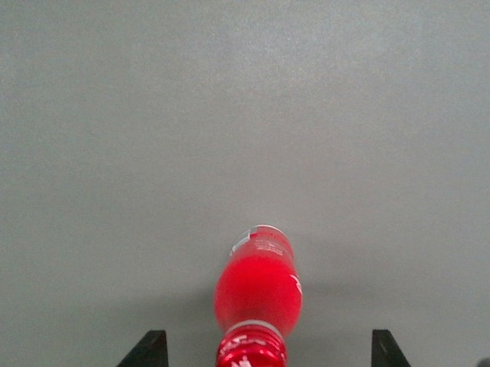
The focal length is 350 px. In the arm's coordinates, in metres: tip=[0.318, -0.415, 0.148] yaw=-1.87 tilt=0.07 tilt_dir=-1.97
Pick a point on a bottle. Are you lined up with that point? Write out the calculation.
Bottle: pixel (258, 290)
Spot straight below the gripper: (265, 336)
Gap right in the image ≈ -0.003 m
Gap up in the image ≈ 0.013 m
Image right, in the arm's axes = (cos(yaw), sin(yaw)) = (cos(-1.87), sin(-1.87)) = (-0.295, -0.956)
Image up, in the arm's axes = (-sin(yaw), cos(yaw)) = (0.956, -0.295)
Move = gap right · image right + gap up · image up = -0.003 · (-0.295, -0.956) + 0.013 · (0.956, -0.295) = (0.013, -0.001) m
Target = tip + move = (0.318, -0.415) + (0.013, -0.001) = (0.331, -0.416) m
Distance to move = √(0.013² + (-0.001)²) = 0.013 m
Lined up (within 0.02 m)? 0.013 < 0.02, so yes
